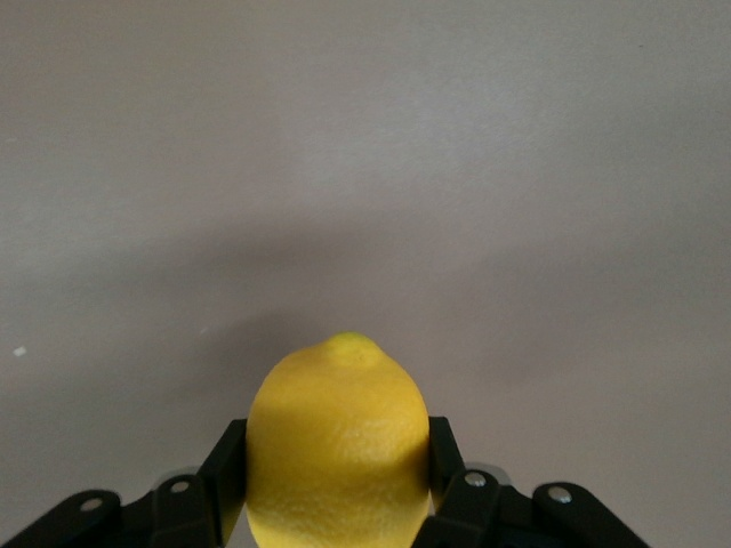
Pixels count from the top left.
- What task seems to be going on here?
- The gripper seems to be picking up or holding a piece of fruit.
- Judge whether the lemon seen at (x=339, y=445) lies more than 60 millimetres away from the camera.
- Yep.
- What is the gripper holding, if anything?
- A yellow lemon
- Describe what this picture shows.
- A yellow lemon sits between two black gripper fingers, in front of a plain greyish surface with soft shadows.
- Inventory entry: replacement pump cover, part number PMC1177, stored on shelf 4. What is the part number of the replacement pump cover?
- PMC1177
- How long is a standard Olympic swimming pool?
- A standard Olympic swimming pool is 50 metres long.
